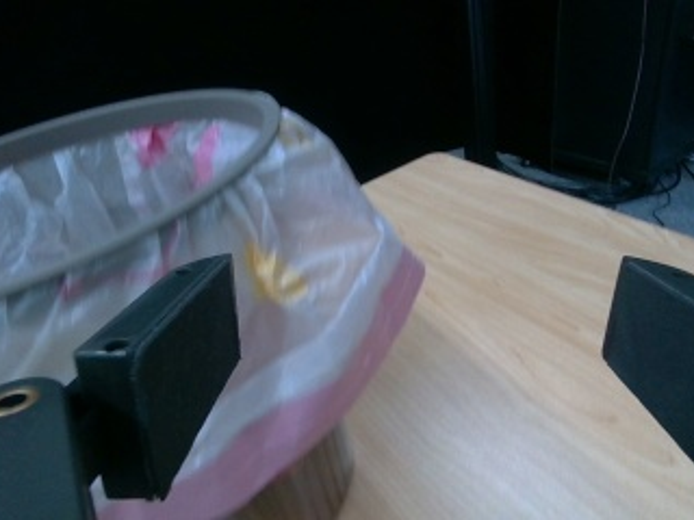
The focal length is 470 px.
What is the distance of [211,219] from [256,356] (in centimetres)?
5.6

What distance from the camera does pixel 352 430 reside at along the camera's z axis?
37.5 centimetres

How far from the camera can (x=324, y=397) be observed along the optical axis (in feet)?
0.619

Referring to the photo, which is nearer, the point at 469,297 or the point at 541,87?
the point at 469,297

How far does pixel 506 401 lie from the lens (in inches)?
14.32

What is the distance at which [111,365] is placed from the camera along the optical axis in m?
0.064

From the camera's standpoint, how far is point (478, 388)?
0.380 m

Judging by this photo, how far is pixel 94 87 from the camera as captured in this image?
108.5cm

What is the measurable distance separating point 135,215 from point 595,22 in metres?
1.498

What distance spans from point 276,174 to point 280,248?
0.028m

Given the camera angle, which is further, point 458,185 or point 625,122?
point 625,122

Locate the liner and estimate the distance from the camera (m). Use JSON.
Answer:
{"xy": [328, 269], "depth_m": 0.190}

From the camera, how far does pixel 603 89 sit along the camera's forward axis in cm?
142.7

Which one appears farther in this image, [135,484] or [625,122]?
[625,122]

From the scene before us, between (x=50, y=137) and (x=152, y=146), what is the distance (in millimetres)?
58

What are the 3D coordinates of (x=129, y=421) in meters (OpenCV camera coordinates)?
(-0.030, 0.022, 0.066)

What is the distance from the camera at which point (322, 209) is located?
193 millimetres

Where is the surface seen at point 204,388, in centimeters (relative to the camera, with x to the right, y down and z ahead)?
(-2.5, 2.3, 8.4)
